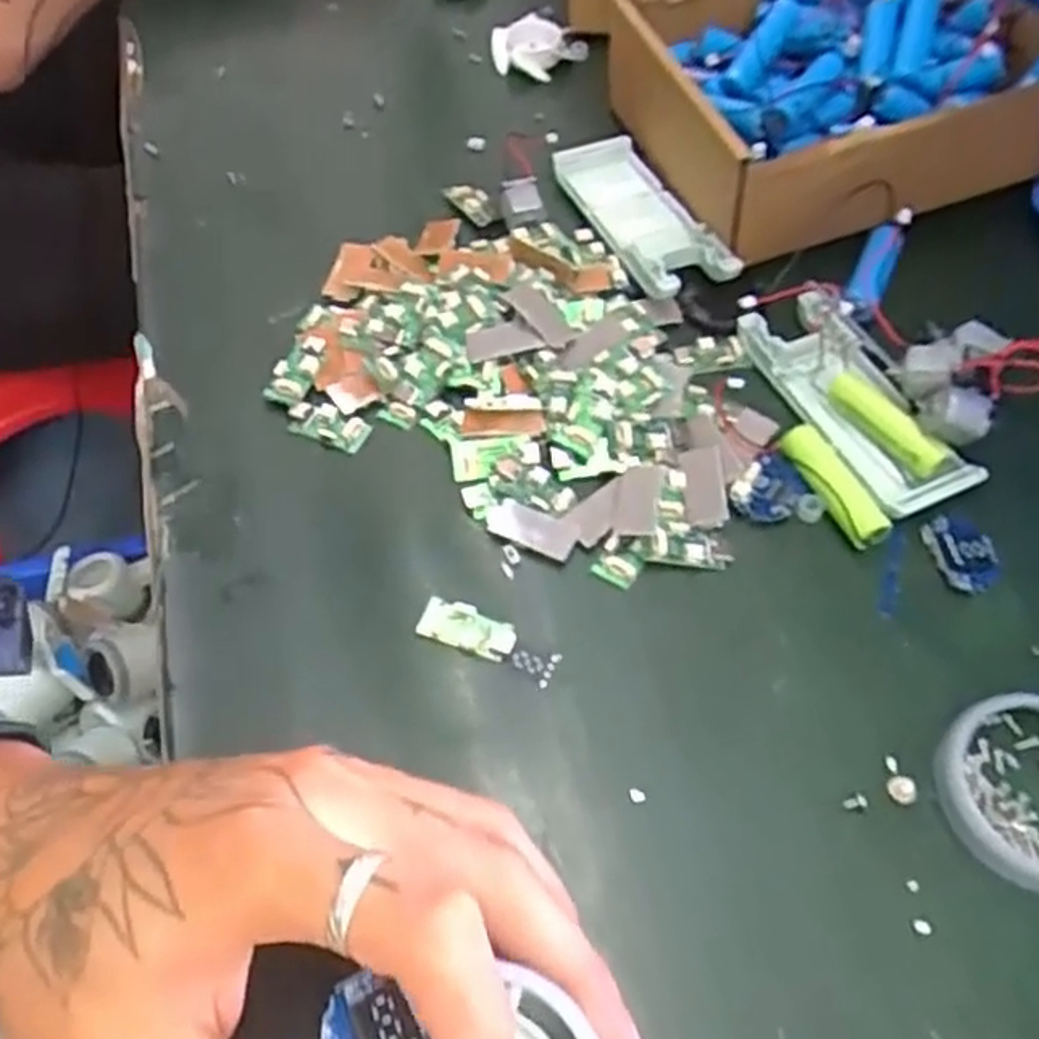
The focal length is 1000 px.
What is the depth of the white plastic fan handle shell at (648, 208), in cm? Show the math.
Edges: (591, 142), (718, 281)
Actual size: about 8.2 cm
Size in pixels = sqrt((718 - 591)^2 + (281 - 142)^2) = 188 px
Distance from the camera = focal length * actual size / size in pixels = 1000 * 8.2 / 188 = 43.6 cm
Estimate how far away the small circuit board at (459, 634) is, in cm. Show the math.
Edges: (422, 612), (515, 645)
Actual size: about 3.3 cm
Size in pixels = sqrt((515 - 422)^2 + (645 - 612)^2) = 99 px
Distance from the camera = focal length * actual size / size in pixels = 1000 * 3.3 / 99 = 33.3 cm
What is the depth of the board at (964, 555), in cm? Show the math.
Edges: (938, 515), (981, 592)
Actual size: about 3.1 cm
Size in pixels = sqrt((981 - 938)^2 + (592 - 515)^2) = 88 px
Distance from the camera = focal length * actual size / size in pixels = 1000 * 3.1 / 88 = 35.2 cm
